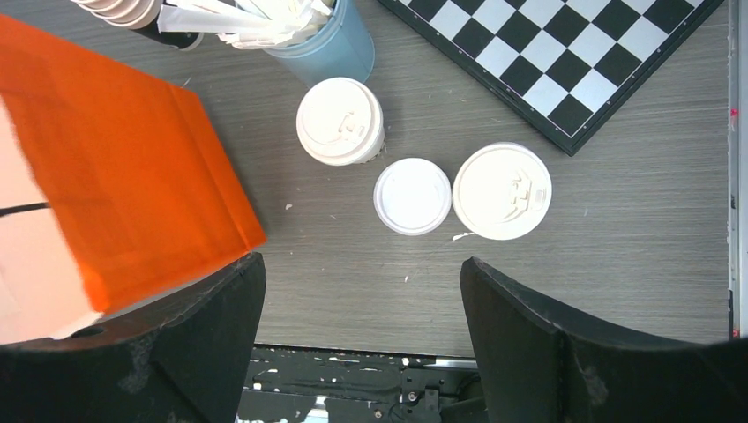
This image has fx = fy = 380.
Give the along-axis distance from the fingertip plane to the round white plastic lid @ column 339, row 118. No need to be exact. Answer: 238 millimetres
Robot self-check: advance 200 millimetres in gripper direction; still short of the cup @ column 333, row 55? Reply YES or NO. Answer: YES
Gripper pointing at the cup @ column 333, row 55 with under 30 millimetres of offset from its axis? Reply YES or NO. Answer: NO
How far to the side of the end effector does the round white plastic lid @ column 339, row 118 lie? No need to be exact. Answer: left 26 millimetres
